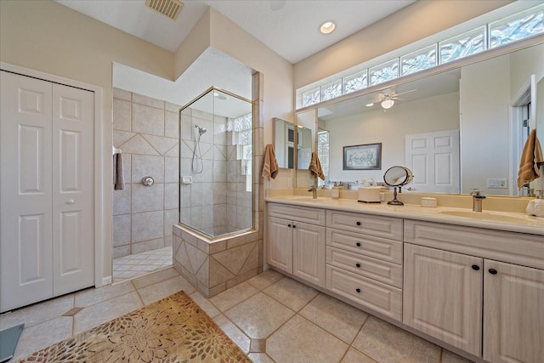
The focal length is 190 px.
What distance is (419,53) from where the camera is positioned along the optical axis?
1890mm

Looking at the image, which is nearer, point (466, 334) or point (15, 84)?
point (466, 334)

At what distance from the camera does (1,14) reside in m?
1.58

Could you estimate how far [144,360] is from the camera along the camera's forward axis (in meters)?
1.20

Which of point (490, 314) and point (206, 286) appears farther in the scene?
point (206, 286)

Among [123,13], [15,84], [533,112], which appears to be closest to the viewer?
[533,112]

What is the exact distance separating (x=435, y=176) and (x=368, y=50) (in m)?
1.50

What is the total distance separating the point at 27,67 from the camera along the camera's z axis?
1671 millimetres

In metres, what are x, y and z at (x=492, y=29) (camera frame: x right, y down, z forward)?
(1.80, -1.24, 1.56)

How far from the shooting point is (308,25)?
83.0 inches

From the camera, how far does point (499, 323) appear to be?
1.04 meters

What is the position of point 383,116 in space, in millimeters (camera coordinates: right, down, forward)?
(1197, -692, 2047)

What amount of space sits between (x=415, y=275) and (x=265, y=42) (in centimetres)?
277

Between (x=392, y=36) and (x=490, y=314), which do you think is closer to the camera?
(x=490, y=314)

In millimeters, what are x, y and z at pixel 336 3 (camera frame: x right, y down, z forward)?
(620, -1716, 1847)

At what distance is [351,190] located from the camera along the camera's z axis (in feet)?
7.53

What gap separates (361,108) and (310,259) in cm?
177

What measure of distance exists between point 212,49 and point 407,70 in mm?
1978

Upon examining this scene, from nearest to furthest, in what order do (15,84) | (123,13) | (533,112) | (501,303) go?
(501,303) < (533,112) < (15,84) < (123,13)

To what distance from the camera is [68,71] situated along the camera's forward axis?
185 centimetres

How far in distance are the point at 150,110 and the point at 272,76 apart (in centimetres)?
199

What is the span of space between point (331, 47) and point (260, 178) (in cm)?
187

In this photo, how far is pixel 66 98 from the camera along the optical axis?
6.00ft
